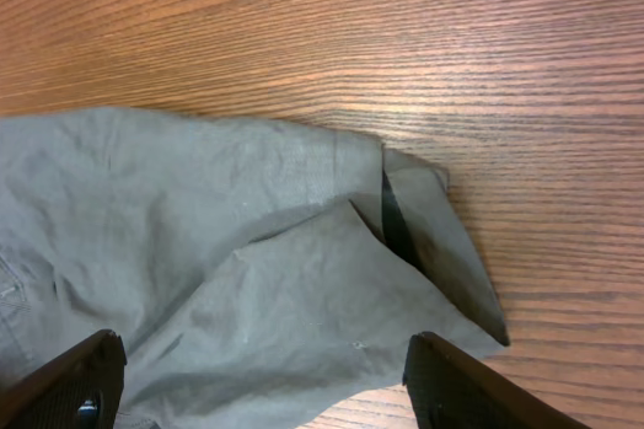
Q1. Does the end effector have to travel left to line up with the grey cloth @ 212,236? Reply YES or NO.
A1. YES

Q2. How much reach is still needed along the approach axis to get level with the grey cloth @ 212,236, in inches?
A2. 7.7 inches

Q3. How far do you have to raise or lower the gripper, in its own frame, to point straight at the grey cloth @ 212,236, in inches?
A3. 3.0 inches down

